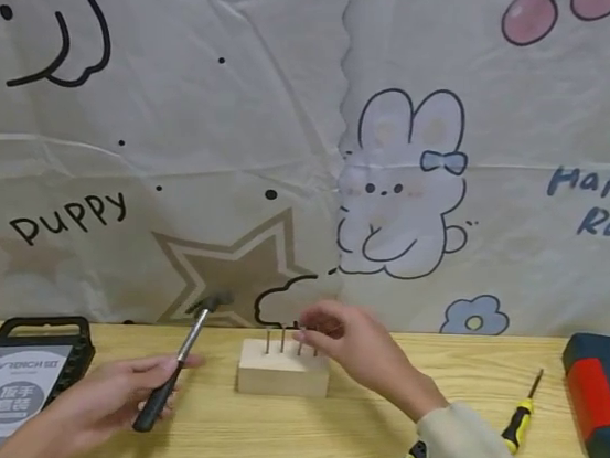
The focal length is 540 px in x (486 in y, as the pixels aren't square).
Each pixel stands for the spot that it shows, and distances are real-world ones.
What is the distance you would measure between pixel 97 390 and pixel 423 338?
434 mm

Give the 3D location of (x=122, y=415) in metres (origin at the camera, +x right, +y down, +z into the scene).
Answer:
(-0.175, 0.199, 0.503)

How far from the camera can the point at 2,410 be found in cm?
53.0

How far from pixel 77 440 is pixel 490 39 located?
55.4 centimetres

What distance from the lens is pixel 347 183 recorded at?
2.003 ft

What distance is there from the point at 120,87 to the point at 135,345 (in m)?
0.343

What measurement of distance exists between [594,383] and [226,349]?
1.443 ft

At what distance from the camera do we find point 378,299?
692 mm

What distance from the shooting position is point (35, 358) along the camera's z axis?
59.2 centimetres

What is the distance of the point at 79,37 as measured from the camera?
1.705ft

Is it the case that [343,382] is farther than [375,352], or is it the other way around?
[343,382]

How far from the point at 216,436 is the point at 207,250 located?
9.18 inches

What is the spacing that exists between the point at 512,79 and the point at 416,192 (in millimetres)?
158

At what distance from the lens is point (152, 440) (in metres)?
0.535

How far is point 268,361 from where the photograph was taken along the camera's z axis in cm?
59.1

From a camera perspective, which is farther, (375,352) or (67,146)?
(67,146)

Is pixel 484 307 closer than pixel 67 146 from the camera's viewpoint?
No

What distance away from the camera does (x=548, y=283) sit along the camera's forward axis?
27.32 inches

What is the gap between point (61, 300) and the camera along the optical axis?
0.686 meters

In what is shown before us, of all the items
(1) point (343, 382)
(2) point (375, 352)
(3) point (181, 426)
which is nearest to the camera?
(2) point (375, 352)

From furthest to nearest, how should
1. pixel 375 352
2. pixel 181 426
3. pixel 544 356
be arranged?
pixel 544 356, pixel 181 426, pixel 375 352

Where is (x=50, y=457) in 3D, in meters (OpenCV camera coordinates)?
(-0.205, 0.205, 0.419)

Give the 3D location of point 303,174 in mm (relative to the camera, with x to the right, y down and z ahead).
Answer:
(-2, -64, 597)
